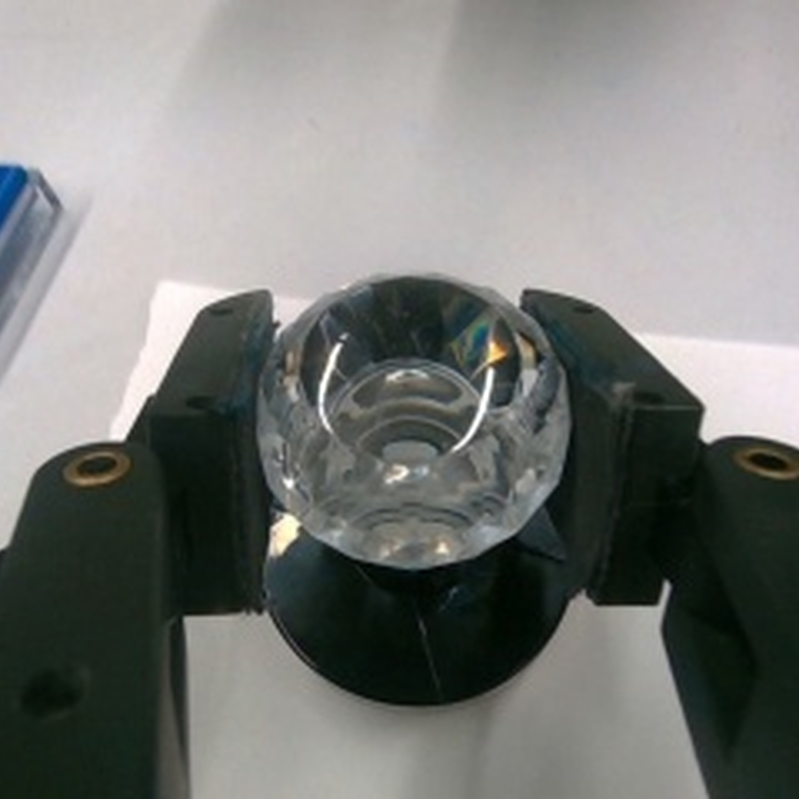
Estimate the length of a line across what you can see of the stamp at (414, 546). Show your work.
Physical span ≈ 5.8 cm
Edge pixels: (414, 277), (414, 704)
Span in pixels = 704 - 277 = 427 px
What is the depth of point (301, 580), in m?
0.10
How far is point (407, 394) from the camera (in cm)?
8.6
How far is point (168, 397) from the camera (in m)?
0.08
